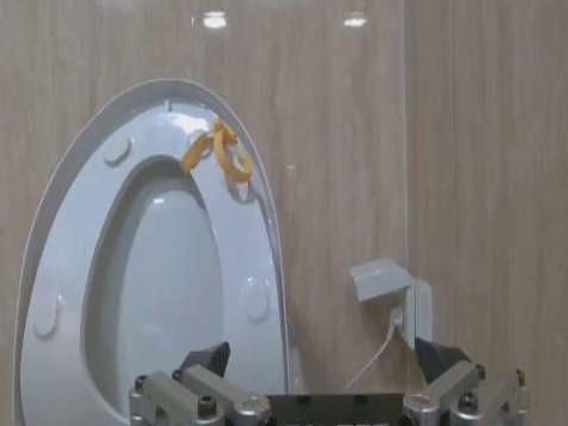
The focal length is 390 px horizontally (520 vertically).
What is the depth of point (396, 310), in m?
0.84
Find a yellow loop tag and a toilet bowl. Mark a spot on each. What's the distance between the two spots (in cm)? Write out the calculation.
Yellow loop tag: at (224, 133), depth ≈ 58.2 cm
Toilet bowl: at (152, 259), depth ≈ 62.4 cm
Offset in the image plane ≈ 19.0 cm
Depth offset = 62.4 - 58.2 = 4.2 cm
Total distance = √(offset in the image plane² + depth offset²) = √(19.0² + 4.2²) = 19.5 cm
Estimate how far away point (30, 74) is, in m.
0.85
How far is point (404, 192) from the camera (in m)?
0.93
